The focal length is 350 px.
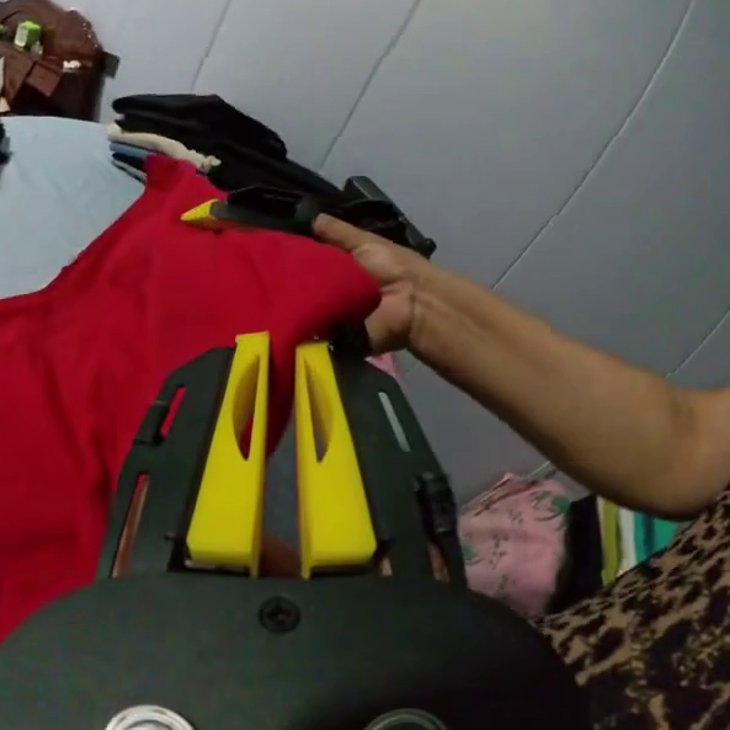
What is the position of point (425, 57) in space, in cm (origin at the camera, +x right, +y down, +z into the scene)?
(20.8, -78.2, 69.3)

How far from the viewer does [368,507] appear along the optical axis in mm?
74

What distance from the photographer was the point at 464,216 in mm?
889

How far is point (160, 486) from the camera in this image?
0.211 ft

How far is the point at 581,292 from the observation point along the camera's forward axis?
87.6 cm

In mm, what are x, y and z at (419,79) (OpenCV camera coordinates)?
(186, -734, 732)

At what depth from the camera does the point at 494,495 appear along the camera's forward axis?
47.65 inches

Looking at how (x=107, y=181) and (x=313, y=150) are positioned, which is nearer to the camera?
(x=107, y=181)

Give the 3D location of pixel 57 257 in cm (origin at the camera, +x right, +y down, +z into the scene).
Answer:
(-50.7, -18.1, 40.7)

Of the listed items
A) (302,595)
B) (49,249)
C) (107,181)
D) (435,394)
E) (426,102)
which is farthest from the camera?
(435,394)

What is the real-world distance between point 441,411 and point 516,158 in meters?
0.793

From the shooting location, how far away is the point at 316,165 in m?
0.934

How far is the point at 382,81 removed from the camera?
0.758 m

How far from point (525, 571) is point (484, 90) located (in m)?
1.366

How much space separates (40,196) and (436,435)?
1.333 m

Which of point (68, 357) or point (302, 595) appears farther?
point (68, 357)

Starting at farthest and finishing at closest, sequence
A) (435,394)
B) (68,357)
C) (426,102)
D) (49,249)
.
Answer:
(435,394) > (426,102) > (49,249) > (68,357)

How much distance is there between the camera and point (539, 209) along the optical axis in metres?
0.815

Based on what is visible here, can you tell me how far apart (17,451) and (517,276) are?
43.23 inches

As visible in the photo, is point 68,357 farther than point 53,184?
No

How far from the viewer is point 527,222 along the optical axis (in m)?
0.841

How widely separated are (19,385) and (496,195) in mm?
1055

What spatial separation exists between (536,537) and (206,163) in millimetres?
1419
